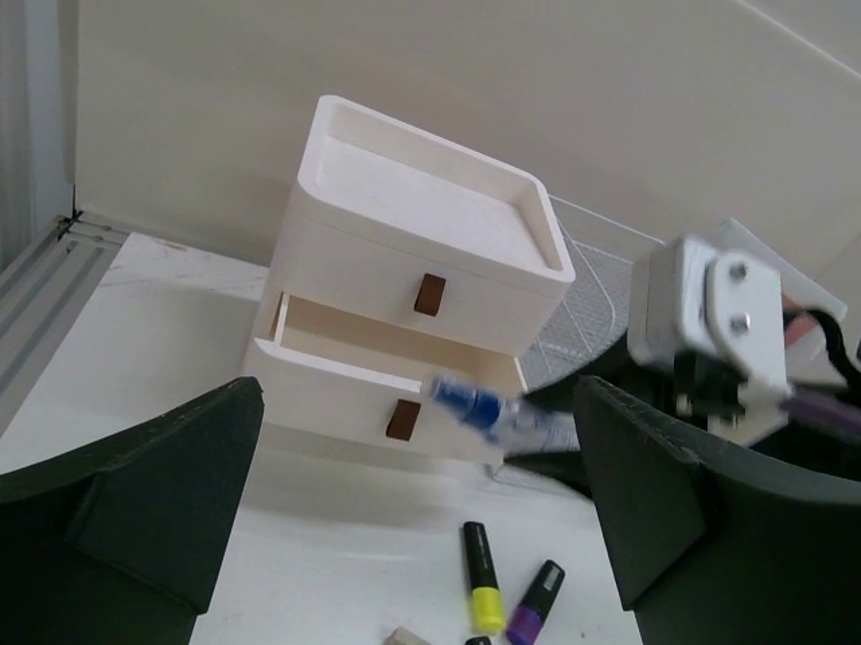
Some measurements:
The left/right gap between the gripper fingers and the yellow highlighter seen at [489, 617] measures 5.5 cm right.
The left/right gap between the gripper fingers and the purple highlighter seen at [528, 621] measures 9.1 cm right.
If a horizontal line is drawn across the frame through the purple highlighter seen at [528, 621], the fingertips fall above it.
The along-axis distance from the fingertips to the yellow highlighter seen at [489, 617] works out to 1.2 cm.
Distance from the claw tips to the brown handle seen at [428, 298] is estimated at 31.7 cm.
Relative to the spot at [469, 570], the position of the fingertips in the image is higher.
